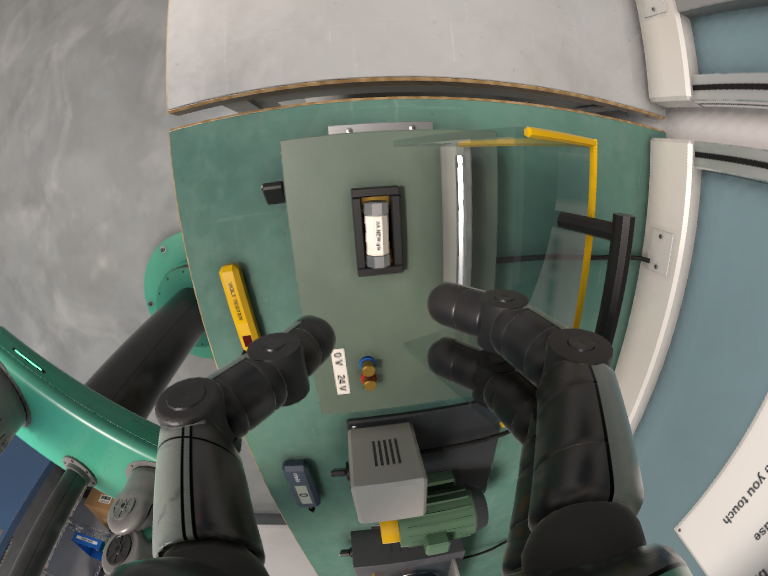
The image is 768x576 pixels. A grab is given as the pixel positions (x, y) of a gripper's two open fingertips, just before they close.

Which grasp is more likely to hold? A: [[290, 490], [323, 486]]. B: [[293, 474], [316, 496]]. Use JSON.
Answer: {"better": "A", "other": "too_narrow"}

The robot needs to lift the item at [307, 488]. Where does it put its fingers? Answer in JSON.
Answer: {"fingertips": [[279, 480], [326, 477]]}

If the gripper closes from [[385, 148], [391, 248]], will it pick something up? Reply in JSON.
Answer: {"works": false, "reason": "finger_hits_object"}

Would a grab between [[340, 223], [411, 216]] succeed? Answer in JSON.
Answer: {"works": true}

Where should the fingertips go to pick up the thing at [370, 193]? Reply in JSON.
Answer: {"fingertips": [[341, 234], [412, 228]]}

